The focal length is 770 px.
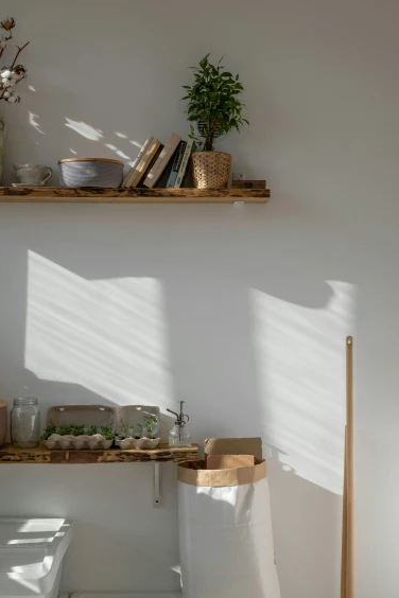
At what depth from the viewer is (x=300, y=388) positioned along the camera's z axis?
2.82 metres

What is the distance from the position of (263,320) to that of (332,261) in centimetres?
34

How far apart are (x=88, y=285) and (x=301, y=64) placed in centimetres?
113

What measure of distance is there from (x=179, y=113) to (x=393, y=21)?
33.8 inches

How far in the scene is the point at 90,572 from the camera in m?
2.79

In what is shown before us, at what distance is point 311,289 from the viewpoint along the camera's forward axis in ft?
9.27

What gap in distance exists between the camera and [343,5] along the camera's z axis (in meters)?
2.83

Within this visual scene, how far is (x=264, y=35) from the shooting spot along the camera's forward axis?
2832mm

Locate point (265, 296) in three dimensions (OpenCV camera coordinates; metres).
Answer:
(0.24, -0.01, 2.82)

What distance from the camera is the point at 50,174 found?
275 centimetres

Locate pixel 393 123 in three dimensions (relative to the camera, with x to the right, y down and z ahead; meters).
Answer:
(0.72, -0.65, 2.84)

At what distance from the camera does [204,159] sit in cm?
265

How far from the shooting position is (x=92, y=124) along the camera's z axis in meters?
2.82

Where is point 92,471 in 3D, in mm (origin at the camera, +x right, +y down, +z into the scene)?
(-389, 630, 2798)

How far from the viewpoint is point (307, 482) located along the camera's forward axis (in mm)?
2812

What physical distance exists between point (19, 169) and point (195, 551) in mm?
1442

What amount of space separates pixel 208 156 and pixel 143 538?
4.57 ft

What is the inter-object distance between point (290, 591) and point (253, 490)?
1.74 feet
